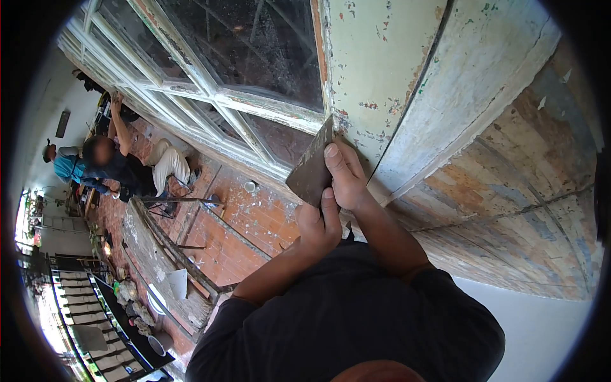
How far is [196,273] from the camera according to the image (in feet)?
1.658

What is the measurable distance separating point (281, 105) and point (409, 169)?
0.193 m

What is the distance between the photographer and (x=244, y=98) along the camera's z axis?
0.267 m

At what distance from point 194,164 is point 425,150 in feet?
6.993

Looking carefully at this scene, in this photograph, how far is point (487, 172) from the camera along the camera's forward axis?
0.367ft

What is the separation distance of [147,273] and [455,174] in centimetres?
91.2

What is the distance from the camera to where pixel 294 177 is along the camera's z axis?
0.177 meters

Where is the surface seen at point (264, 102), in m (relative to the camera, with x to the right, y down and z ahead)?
(-0.070, -0.141, 0.259)

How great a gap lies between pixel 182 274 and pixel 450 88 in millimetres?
709

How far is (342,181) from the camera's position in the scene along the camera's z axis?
0.775 ft

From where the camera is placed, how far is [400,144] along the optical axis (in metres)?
0.189

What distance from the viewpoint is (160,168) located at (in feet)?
4.185

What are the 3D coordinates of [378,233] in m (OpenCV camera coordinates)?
(0.108, 0.058, 0.301)

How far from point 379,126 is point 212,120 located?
1.948ft

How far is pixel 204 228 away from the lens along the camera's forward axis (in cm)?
158.4

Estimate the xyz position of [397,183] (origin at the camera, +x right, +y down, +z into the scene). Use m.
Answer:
(0.133, -0.022, 0.286)

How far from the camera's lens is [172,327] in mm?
1324
